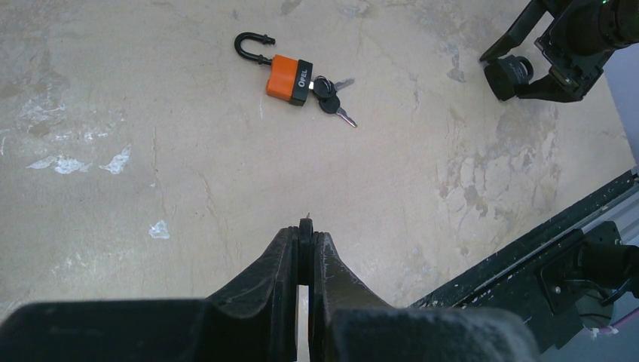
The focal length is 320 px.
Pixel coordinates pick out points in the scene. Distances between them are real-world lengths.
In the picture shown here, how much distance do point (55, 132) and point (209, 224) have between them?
0.485ft

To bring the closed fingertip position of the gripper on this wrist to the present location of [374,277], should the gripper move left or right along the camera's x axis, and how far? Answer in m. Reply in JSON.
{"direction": "right", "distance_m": 0.064}

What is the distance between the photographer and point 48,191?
0.26 m

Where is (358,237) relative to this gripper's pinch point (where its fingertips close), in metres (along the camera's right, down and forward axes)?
(0.046, 0.035, 0.214)

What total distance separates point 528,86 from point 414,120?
19.1 cm

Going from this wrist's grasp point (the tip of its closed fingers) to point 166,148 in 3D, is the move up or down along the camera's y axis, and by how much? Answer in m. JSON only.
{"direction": "up", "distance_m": 0.057}

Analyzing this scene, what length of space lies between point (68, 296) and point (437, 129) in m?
0.42

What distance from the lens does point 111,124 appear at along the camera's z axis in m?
0.29

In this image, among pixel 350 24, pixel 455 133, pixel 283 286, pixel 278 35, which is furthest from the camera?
pixel 455 133

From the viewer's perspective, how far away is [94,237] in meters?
0.27

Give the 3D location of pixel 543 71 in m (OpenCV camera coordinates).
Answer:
(0.359, -0.184, 0.525)

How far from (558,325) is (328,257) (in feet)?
1.67

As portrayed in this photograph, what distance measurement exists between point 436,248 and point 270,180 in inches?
8.76

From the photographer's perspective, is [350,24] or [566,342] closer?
[350,24]

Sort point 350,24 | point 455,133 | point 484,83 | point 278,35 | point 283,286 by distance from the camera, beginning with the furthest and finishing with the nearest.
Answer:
point 484,83, point 455,133, point 350,24, point 278,35, point 283,286

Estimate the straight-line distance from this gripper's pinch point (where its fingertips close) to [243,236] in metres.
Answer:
0.18

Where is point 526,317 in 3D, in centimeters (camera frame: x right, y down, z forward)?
(27.2, 18.1, 43.2)

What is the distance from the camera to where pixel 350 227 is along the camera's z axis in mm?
360

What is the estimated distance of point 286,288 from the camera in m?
0.08

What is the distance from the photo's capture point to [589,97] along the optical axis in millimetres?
564

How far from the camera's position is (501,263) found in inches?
17.23

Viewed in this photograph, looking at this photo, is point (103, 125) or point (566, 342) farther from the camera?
point (566, 342)

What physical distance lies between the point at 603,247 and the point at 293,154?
45.5 centimetres

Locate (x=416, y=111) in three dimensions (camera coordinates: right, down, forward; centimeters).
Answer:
(11.8, -9.2, 41.5)

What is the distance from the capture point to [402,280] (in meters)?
0.38

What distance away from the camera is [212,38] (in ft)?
1.08
